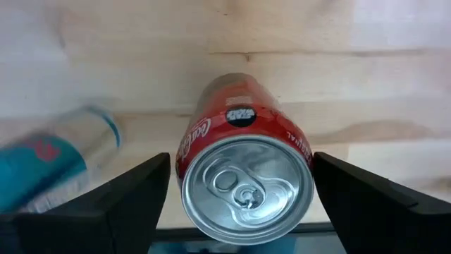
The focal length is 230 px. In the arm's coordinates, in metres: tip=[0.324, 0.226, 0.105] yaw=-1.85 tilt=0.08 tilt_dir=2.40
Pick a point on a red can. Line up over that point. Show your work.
Red can: at (243, 177)
Spot straight below the gripper: (248, 165)
Error right in the image ≈ -0.003 m
Error up in the image ≈ 0.003 m
Image right, in the arm's axes = (cos(yaw), sin(yaw)) = (cos(-1.85), sin(-1.85)) = (-0.276, -0.961)
Image up, in the arm's axes = (-sin(yaw), cos(yaw)) = (0.961, -0.276)
Move = error right × image right + error up × image up = -0.003 × (-0.276, -0.961) + 0.003 × (0.961, -0.276) = (0.004, 0.002) m
Goal = tip + move = (0.324, 0.226) + (0.004, 0.002) = (0.328, 0.228) m
Distance to move = √(0.004² + 0.002²) = 0.004 m
Already lined up (within 0.02 m)? 0.004 < 0.02, so yes
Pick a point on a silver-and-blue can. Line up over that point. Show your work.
Silver-and-blue can: at (60, 159)
Spot straight below the gripper: (248, 165)
Error right in the image ≈ -0.112 m
Error up in the image ≈ -0.013 m, ignoring height (the point only appears above the landing spot because of the viewpoint)
Image right, in the arm's axes = (cos(yaw), sin(yaw)) = (cos(-1.85), sin(-1.85)) = (-0.276, -0.961)
Image up, in the arm's axes = (-sin(yaw), cos(yaw)) = (0.961, -0.276)
Move = error right × image right + error up × image up = -0.112 × (-0.276, -0.961) + (-0.013) × (0.961, -0.276) = (0.018, 0.111) m
Goal = tip + move = (0.324, 0.226) + (0.018, 0.111) = (0.342, 0.337) m
Distance to move = √(0.018² + 0.111²) = 0.112 m
Already lined up (within 0.02 m)? 0.112 ≥ 0.02, so no
